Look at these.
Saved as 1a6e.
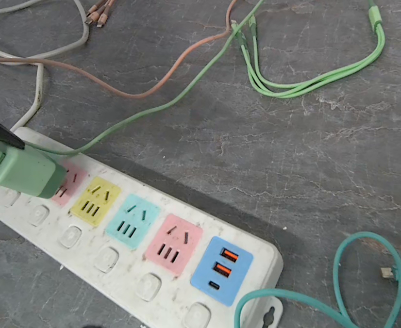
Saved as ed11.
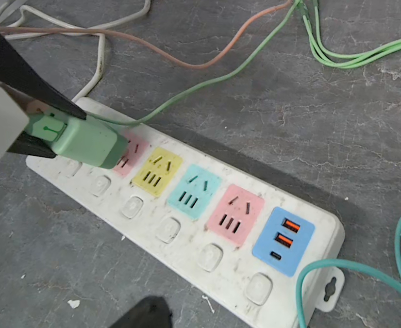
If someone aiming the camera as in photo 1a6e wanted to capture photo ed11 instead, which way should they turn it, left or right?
left

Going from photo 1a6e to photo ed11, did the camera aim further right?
no

